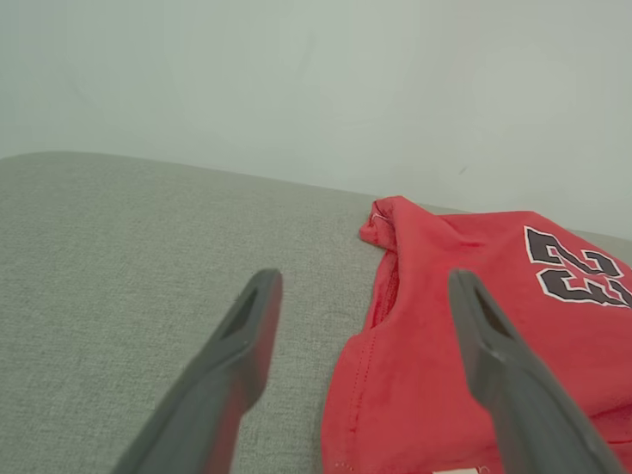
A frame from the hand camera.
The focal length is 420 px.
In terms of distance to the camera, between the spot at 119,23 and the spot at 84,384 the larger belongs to the spot at 119,23.
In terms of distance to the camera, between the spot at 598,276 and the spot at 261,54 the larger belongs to the spot at 261,54.
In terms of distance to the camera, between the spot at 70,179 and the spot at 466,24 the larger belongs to the spot at 466,24.
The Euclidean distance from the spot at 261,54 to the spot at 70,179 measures 0.311 meters.
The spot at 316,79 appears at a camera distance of 0.600 meters.
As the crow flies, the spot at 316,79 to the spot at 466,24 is 0.218 meters.
